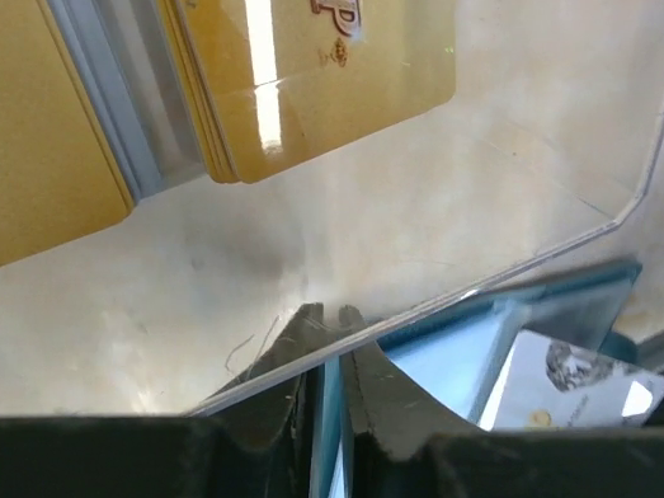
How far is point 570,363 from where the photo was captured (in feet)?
0.681

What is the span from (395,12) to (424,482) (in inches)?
3.79

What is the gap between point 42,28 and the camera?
0.303ft

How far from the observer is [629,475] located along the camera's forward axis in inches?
1.22

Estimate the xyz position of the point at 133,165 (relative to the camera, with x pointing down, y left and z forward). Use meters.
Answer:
(-0.018, 0.042, 0.116)

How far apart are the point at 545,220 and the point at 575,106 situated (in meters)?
0.042

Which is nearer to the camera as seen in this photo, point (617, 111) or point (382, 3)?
point (382, 3)

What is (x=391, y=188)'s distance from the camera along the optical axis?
154mm

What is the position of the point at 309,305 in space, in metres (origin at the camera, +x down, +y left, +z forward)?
(0.017, 0.007, 0.163)

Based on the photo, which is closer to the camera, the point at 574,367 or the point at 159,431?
the point at 159,431

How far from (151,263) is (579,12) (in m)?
0.132

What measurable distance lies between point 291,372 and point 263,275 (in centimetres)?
5.3

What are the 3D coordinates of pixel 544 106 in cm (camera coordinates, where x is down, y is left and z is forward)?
(-4.2, -6.3, 16.3)

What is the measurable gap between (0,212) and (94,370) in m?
0.055

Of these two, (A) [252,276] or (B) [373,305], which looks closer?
(A) [252,276]

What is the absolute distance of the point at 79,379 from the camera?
14.1 centimetres

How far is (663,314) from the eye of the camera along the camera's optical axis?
28.8 centimetres

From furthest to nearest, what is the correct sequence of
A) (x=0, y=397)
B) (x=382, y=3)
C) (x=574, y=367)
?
(x=574, y=367)
(x=0, y=397)
(x=382, y=3)

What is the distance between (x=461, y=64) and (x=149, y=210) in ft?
0.281

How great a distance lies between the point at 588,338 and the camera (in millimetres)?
236

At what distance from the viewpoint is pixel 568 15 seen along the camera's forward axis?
0.488 ft

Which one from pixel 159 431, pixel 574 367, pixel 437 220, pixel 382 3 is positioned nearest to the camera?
pixel 159 431

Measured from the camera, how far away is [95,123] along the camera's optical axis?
104 millimetres
